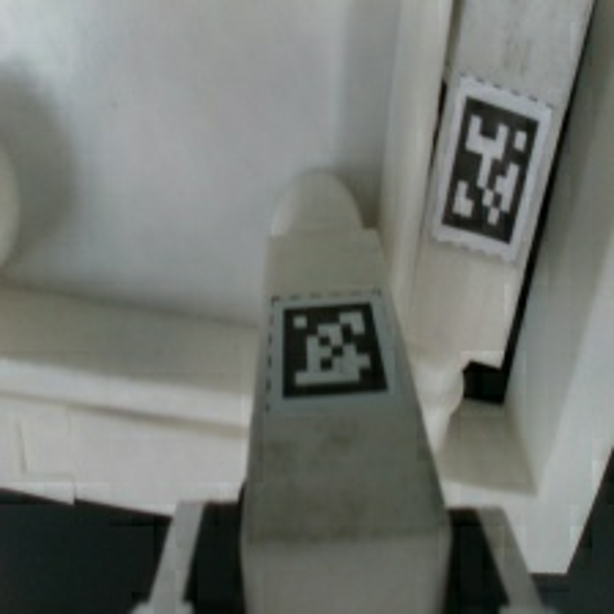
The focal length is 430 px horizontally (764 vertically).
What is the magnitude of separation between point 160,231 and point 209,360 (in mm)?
30

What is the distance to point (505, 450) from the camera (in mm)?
154

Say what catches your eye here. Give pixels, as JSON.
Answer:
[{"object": "held leg", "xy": [335, 357]}]

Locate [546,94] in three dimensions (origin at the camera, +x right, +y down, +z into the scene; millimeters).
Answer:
(60, -30, 111)

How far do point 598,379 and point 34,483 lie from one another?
0.580 feet

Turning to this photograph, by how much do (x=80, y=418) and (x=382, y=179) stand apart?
0.10 m

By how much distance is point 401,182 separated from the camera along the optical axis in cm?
11.9

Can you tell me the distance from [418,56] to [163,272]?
9.2 centimetres

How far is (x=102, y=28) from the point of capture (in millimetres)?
129

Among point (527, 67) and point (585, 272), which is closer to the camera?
point (527, 67)

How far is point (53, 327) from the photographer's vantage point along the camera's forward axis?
14.2 centimetres

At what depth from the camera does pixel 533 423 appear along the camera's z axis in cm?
15.1

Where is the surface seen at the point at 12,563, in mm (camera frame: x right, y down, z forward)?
(-130, 64, 187)

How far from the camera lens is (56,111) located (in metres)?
0.14

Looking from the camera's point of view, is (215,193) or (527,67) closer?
(527,67)

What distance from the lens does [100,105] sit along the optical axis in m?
0.14

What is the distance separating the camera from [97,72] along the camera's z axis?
0.13m
